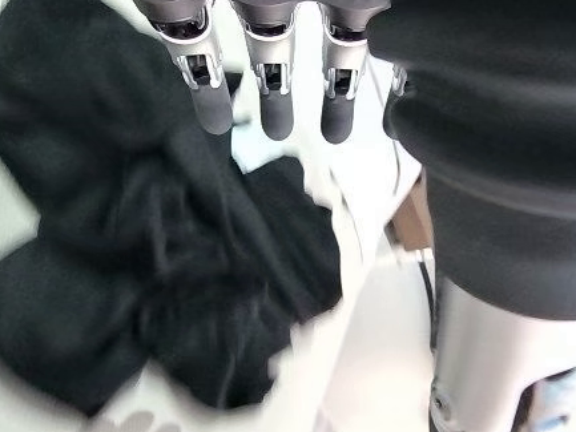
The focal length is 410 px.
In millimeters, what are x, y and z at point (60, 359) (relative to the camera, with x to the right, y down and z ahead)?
(-127, 80, 239)

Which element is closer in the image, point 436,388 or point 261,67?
point 436,388

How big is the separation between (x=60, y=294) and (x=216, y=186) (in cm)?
12.0

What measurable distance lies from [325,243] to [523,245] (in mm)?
352

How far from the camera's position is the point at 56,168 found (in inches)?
9.89

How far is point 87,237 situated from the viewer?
0.248 m

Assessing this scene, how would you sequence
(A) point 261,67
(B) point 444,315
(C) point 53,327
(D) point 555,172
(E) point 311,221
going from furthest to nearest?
1. (E) point 311,221
2. (C) point 53,327
3. (A) point 261,67
4. (B) point 444,315
5. (D) point 555,172

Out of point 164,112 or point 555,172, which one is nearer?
point 555,172

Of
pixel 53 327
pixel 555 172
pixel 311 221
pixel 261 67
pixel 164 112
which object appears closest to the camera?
pixel 555 172

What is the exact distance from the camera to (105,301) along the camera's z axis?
250 mm

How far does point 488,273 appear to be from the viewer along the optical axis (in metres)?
0.060

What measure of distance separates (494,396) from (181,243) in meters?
0.222

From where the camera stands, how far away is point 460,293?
6.6cm

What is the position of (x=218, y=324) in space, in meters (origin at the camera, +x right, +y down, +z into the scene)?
(-0.047, 0.075, 0.289)

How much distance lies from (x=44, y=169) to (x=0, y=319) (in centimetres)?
8.5

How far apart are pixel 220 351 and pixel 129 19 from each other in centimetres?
25.2

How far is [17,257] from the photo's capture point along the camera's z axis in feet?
0.751

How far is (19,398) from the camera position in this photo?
0.233 m

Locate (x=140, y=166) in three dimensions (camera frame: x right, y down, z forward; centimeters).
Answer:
(-9.7, -3.3, 28.1)

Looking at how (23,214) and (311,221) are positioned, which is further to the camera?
(311,221)

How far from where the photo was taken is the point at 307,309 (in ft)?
1.249

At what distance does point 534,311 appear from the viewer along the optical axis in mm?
59
